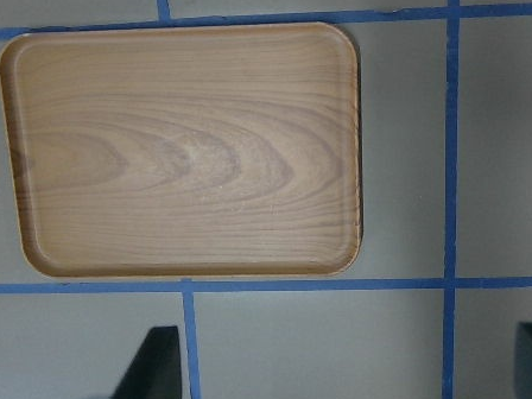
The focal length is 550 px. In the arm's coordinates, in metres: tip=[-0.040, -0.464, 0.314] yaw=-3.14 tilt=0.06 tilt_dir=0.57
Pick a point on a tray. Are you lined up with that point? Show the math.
Tray: at (177, 151)
Where the gripper would land: (336, 152)
Offset right in the picture ≈ -0.142 m
Offset up in the picture ≈ 0.002 m
Picture right, in the arm's axes = (cos(yaw), sin(yaw)) = (cos(-3.14), sin(-3.14)) = (-1.000, -0.002)
Picture up, in the arm's axes = (-sin(yaw), cos(yaw)) = (0.002, -1.000)
Move = offset right * picture right + offset up * picture up = -0.142 * (-1.000, -0.002) + 0.002 * (0.002, -1.000) = (0.142, -0.002) m
New position = tip + move = (-0.040, -0.464) + (0.142, -0.002) = (0.102, -0.466) m
Length of the move = sqrt(0.142^2 + (-0.002)^2) = 0.142 m
Lined up (within 0.02 m)? 0.142 >= 0.02, so no
